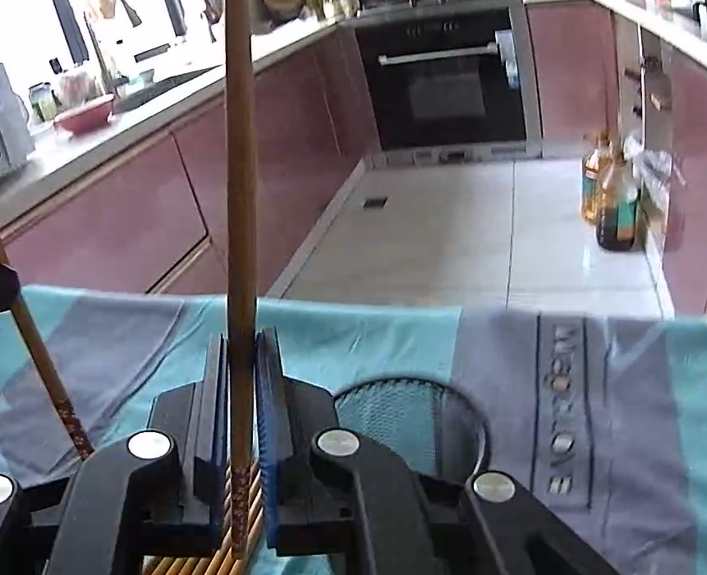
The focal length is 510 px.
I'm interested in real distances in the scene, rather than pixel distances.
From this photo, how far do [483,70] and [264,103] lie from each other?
1.075 m

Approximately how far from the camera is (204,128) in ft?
4.126

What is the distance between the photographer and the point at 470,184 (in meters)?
2.191

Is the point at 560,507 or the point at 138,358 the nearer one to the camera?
the point at 560,507

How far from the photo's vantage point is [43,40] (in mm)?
1368

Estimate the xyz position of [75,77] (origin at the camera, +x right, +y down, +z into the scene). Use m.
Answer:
(-0.852, -0.655, 1.307)

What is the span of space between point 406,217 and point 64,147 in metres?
1.397

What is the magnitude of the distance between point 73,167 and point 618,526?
99.9 cm

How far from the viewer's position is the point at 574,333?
344 millimetres

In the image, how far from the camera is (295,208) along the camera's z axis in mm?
1821

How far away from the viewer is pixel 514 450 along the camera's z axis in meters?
0.285

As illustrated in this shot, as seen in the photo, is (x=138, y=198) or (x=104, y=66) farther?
(x=104, y=66)

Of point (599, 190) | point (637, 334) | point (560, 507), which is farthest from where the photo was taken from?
point (599, 190)

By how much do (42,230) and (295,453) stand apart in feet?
2.982

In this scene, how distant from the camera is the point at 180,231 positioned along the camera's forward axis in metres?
1.188

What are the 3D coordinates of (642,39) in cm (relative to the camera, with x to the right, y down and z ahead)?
(94.0, -69.4, 123.3)

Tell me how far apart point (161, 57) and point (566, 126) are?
183.9cm

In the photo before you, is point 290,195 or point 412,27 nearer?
point 290,195

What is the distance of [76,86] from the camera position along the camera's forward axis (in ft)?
4.329

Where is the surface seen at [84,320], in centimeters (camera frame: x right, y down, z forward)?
(-28.0, 4.1, 48.0)

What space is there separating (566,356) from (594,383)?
0.029m

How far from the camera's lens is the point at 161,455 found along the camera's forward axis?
7.4 centimetres

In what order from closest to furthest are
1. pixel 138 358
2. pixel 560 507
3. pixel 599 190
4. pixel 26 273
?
pixel 560 507, pixel 138 358, pixel 26 273, pixel 599 190
